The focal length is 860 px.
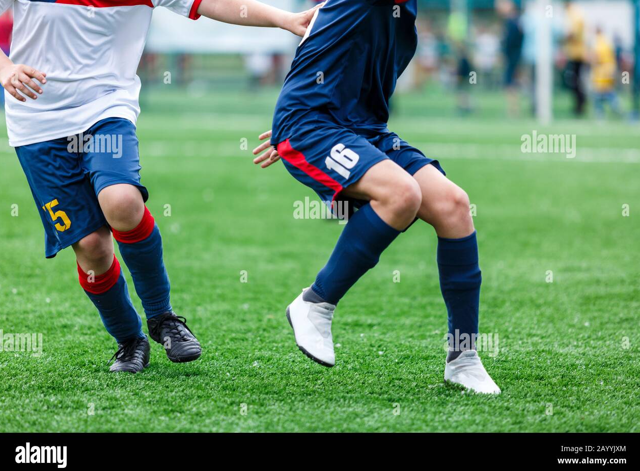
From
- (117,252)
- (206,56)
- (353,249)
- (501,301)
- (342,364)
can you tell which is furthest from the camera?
(206,56)

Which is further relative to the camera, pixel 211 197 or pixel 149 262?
pixel 211 197

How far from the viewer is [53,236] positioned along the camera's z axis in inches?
140

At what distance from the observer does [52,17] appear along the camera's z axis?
3.45m

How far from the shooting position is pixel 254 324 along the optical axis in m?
4.58

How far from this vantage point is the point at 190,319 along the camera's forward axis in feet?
15.3

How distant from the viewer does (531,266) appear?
605cm

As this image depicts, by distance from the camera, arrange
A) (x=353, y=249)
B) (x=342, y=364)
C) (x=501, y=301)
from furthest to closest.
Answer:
(x=501, y=301) > (x=342, y=364) > (x=353, y=249)

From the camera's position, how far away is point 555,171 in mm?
10801

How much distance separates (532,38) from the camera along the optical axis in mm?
21661

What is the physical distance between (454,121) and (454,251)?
594 inches

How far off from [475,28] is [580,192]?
18536 millimetres

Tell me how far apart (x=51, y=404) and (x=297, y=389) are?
95cm

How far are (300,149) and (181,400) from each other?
1059 millimetres

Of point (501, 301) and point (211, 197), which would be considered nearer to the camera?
point (501, 301)

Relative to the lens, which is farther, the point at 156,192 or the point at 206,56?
the point at 206,56

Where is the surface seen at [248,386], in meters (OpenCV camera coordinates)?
(-0.29, 0.61, 3.50)

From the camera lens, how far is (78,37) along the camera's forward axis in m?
3.52

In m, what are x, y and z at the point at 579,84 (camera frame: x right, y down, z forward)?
(5.59, -3.25, 18.52)

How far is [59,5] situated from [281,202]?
5.36 meters

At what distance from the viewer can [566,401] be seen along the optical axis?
3307 mm

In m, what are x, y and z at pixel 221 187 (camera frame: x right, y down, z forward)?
(-1.09, -0.53, 9.49)

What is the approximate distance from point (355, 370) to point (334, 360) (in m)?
0.52
